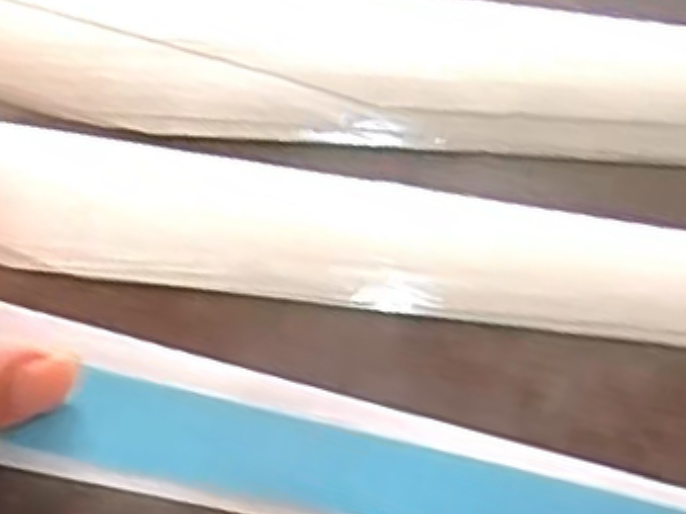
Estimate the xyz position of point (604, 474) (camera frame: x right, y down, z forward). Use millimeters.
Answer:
(55, 46, 253)

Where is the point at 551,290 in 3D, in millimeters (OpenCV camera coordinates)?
(46, 7, 268)

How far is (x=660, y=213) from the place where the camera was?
0.280 m

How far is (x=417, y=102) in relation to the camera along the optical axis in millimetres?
280

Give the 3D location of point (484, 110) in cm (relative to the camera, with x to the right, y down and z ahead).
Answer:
(3.3, -3.5, 28.2)

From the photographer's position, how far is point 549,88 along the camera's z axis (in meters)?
0.282

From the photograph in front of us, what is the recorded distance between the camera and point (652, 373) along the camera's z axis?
0.874 feet

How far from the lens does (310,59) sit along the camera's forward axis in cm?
27.8

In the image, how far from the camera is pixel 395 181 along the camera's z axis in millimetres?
279

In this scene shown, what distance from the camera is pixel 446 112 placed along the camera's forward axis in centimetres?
28.1

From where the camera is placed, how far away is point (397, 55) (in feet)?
0.918

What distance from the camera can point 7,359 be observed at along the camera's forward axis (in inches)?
9.56
